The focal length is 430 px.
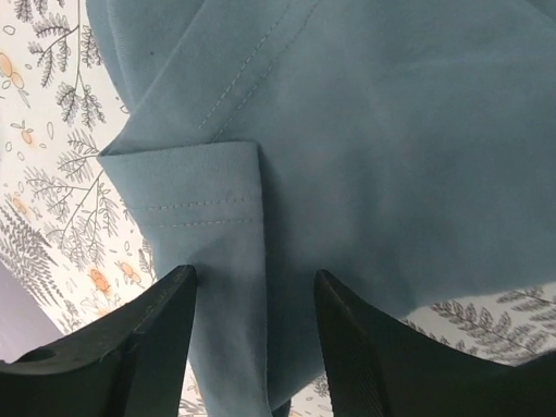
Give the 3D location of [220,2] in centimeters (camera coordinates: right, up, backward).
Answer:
(-1.6, 5.6, -11.6)

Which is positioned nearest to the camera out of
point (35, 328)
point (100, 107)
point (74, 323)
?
point (100, 107)

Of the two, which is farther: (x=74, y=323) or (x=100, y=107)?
(x=74, y=323)

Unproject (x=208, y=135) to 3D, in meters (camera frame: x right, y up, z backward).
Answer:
(-0.022, 0.023, -0.137)

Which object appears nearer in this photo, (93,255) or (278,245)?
(278,245)

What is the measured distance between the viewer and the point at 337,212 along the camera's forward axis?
0.139 meters

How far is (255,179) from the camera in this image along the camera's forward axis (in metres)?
0.137

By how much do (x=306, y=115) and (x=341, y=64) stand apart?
1.8cm

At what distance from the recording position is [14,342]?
0.406m

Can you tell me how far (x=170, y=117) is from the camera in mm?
134

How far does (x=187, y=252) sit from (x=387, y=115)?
8.0 cm

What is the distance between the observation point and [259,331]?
0.471 ft

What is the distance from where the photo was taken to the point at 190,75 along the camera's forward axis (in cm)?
12.7

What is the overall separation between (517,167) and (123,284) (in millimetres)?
240

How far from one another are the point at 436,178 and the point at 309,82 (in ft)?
0.145

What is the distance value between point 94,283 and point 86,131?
13.3cm

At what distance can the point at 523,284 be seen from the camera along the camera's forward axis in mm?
118

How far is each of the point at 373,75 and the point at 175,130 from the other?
0.205 feet

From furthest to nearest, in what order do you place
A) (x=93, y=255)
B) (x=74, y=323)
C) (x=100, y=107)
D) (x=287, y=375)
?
(x=74, y=323) → (x=93, y=255) → (x=100, y=107) → (x=287, y=375)

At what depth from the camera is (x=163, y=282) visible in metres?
0.123

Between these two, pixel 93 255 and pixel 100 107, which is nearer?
pixel 100 107

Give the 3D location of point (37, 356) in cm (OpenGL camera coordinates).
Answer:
(-4.1, -2.5, -6.9)

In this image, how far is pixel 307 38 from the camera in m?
0.116
